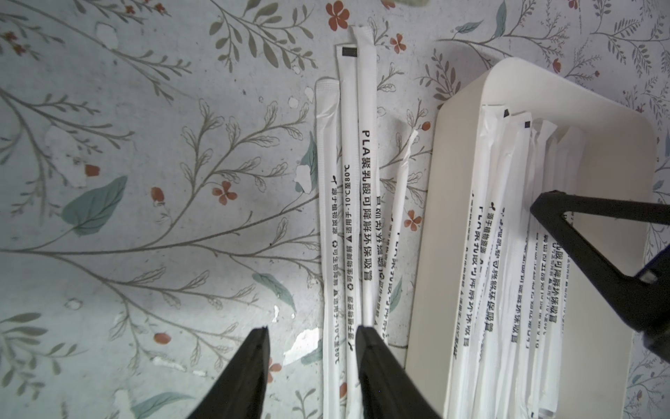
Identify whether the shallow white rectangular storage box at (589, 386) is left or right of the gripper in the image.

Right.

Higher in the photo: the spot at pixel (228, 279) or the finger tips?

The spot at pixel (228, 279).

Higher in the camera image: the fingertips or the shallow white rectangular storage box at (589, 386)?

The fingertips.

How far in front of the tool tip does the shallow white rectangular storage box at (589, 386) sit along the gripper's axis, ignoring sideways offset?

4.8 centimetres.

